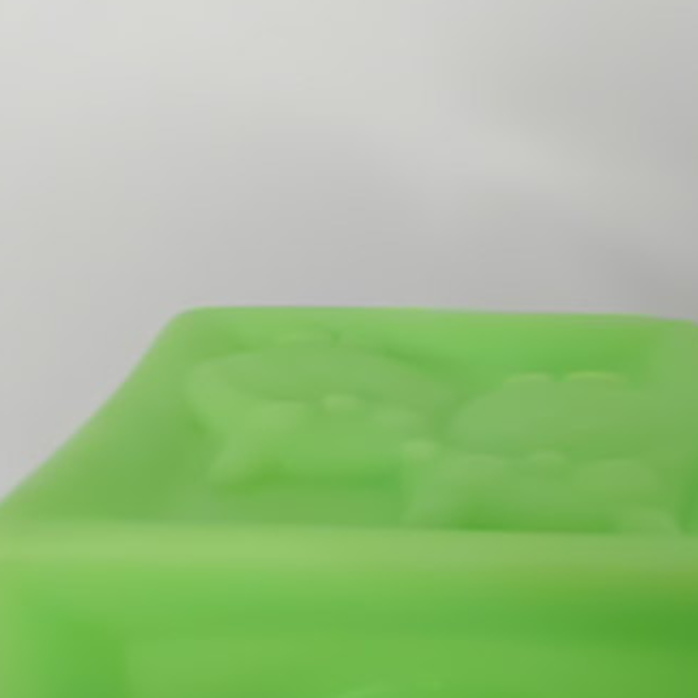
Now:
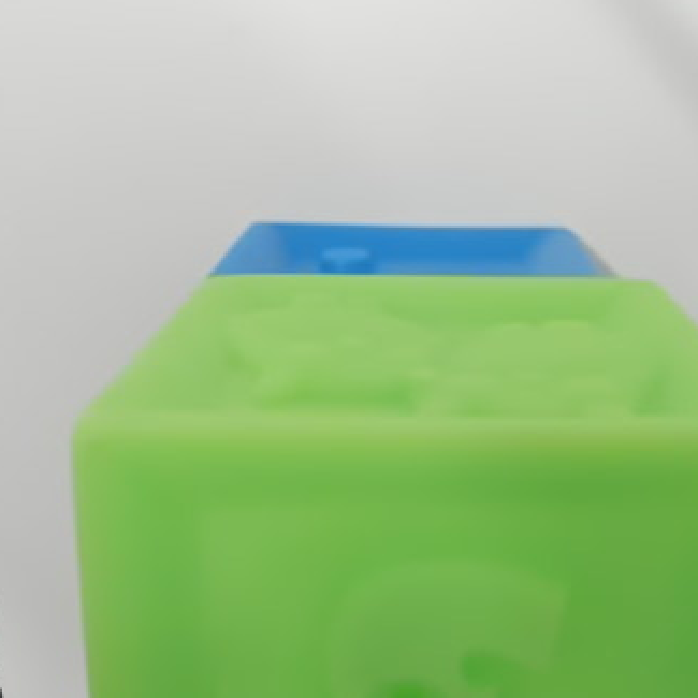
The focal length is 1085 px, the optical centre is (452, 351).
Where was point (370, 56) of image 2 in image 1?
[274, 288]
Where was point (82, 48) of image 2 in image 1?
[107, 339]
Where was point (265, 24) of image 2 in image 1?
[206, 291]
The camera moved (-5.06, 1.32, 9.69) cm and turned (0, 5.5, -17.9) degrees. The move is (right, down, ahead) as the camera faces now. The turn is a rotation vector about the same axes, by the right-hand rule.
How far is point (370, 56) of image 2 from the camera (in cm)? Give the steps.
Match in image 1: (274, 288)
Lens distortion: small
With the camera's turn undone = (274, 288) rotated by (0, -5.5, 17.9) degrees = (196, 218)
Parallax in x = 196 − 370 = -174 px
Pixels from centre = 196 − 452 = -256 px
Depth = (focal length × move right − pixels from centre × move ahead) / parallax = (1085 × (-5.06) − (-256) × 9.69) / (-174) = (-5490.1 − (-2480.64)) / (-174) = -3009.46 / (-174) = 17.3 cm
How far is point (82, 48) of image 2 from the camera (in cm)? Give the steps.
Match in image 1: (107, 339)
Lens distortion: small
With the camera's turn undone = (107, 339) rotated by (0, -5.5, 17.9) degrees = (11, 213)
Parallax in y = 213 − 48 = 165 px
Pixels from centre = 213 − 351 = -138 px
Depth = (focal length × move down − pixels from centre × move ahead) / parallax = (1085 × 1.32 − (-138) × 9.69) / 165 = (1432.2 − (-1337.22)) / 165 = 2769.42 / 165 = 16.8 cm
